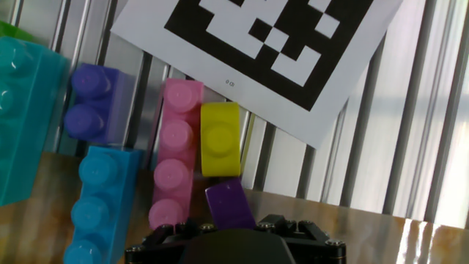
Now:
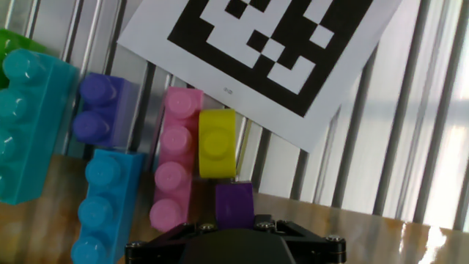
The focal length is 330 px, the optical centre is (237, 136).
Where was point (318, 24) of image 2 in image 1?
[323, 13]
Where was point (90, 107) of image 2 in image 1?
[83, 100]
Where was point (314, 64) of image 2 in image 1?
[319, 55]
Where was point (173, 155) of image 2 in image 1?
[173, 152]
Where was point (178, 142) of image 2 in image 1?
[179, 138]
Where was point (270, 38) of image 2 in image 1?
[273, 27]
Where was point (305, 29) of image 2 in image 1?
[310, 18]
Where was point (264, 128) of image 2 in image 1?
[268, 123]
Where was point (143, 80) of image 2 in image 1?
[139, 71]
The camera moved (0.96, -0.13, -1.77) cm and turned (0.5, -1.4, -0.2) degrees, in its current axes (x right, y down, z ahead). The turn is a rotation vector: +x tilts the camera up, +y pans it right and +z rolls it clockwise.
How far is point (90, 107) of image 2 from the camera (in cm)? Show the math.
Same point in image 1: (83, 100)
Lens distortion: small
With the camera's turn undone = (83, 100) rotated by (-0.5, 1.4, 0.2) degrees = (93, 103)
Parallax in y = 103 - 107 = -4 px, too small to triangulate
Estimated depth: about 28.5 cm
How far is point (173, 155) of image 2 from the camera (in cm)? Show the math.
Same point in image 1: (173, 152)
Lens distortion: small
With the camera's turn undone = (173, 152) rotated by (-0.5, 1.4, 0.2) degrees = (181, 155)
Parallax in x = 181 - 173 = 8 px, too small to triangulate
Estimated depth: about 28.2 cm
